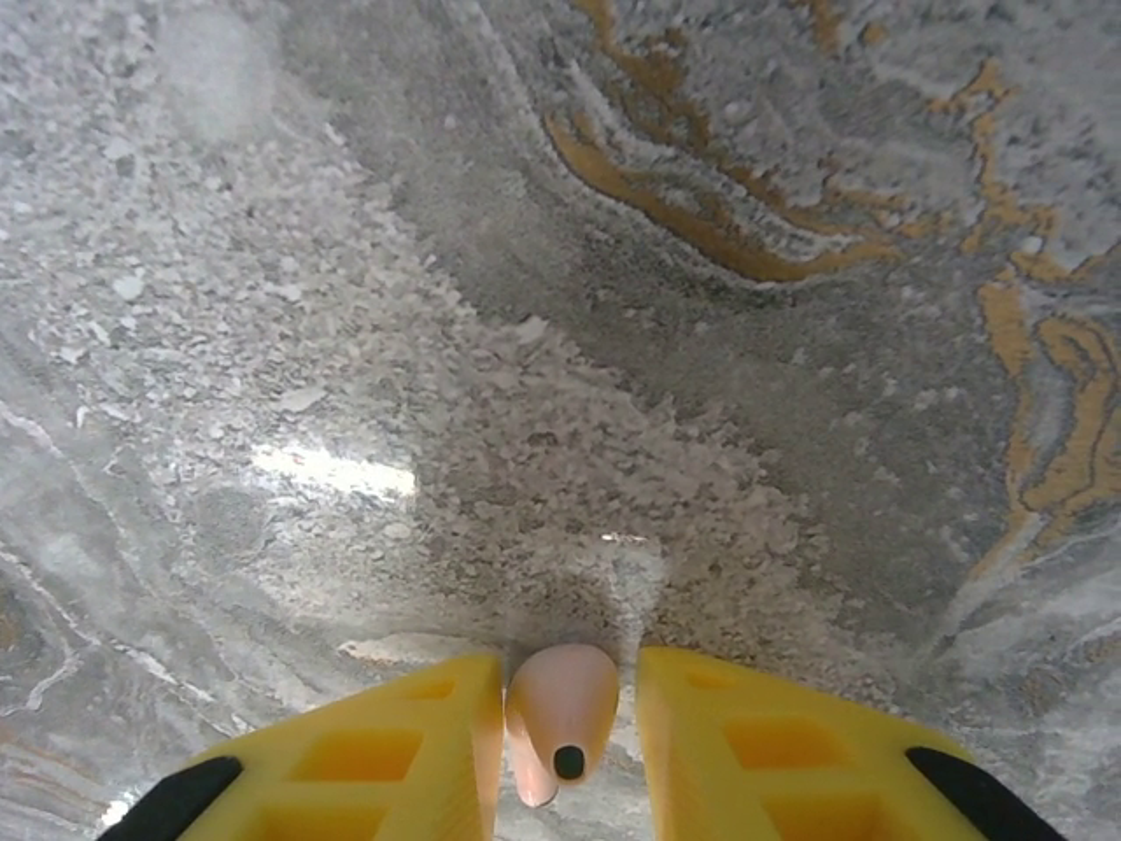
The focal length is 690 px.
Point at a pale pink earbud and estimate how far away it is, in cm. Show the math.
Location: (563, 696)
Endpoints: (561, 645), (561, 784)
Span in the image = 784 - 645 = 139 px
Real span ≈ 1.6 cm
Distance from the camera = focal length · real span / span in the image = 690 · 1.6 / 139 = 7.9 cm
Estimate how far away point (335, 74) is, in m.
0.065
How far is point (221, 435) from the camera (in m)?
0.085
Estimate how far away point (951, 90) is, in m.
0.058
